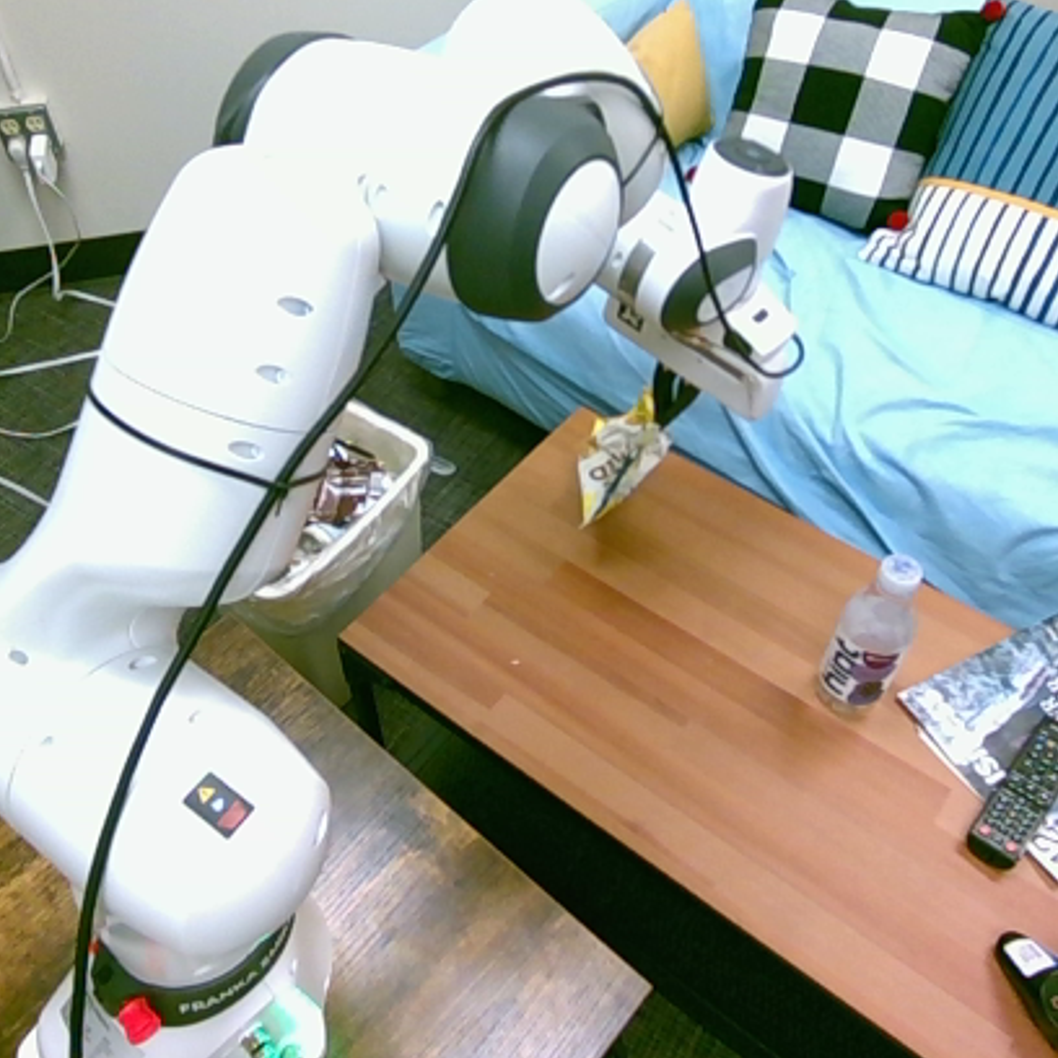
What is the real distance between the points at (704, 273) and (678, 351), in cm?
20.7
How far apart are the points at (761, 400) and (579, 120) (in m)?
0.554
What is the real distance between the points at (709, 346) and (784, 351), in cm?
7.1
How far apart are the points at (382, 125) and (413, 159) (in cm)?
2.4
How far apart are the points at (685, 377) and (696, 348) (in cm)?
4.7
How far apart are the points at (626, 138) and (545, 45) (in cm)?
7.4
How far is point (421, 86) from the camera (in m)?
0.470
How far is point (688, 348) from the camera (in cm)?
100.3
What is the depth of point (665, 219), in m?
0.829
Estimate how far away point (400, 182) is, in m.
0.463
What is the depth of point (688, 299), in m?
0.822
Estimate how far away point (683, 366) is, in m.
1.022
